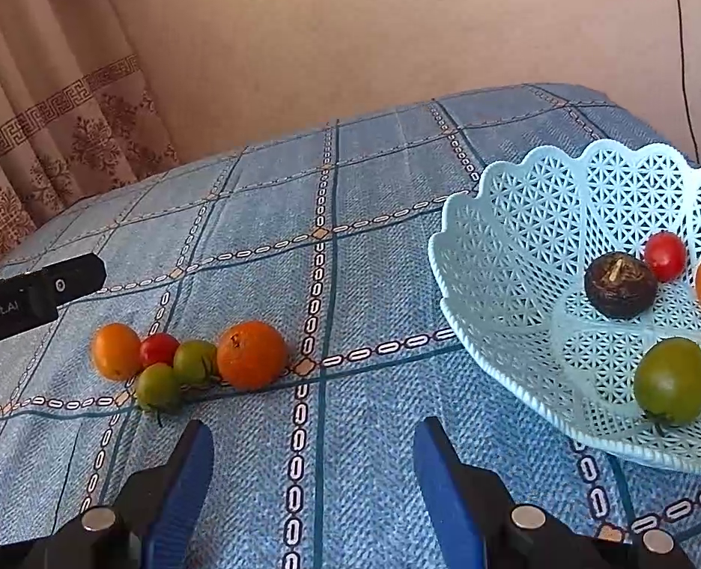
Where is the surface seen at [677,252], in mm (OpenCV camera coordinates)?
(180, -20, 206)

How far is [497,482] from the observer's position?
89 mm

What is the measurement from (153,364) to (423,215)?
0.21 m

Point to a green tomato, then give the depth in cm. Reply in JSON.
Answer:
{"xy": [672, 382], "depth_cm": 14.2}

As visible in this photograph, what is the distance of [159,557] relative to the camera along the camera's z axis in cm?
7.0

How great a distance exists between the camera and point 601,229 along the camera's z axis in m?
0.25

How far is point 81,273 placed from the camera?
187 mm

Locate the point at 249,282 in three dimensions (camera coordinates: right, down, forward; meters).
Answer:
(-0.074, -0.002, 0.332)

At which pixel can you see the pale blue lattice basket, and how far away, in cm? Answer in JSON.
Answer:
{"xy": [513, 236], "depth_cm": 24.1}

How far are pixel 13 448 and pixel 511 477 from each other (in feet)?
1.01

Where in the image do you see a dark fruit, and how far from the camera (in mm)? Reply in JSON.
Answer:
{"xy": [619, 285], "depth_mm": 194}

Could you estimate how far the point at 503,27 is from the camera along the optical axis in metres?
1.01

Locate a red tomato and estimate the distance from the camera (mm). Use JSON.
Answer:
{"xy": [664, 257], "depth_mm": 208}

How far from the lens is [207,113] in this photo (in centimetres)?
117.1

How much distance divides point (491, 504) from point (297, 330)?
20.7 cm

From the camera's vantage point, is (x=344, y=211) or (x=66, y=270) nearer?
(x=66, y=270)

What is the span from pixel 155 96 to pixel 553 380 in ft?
4.15

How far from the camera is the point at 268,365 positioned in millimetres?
238

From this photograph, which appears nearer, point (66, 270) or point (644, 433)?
point (644, 433)

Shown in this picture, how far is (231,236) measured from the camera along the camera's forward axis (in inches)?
15.04

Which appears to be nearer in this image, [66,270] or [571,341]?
[66,270]
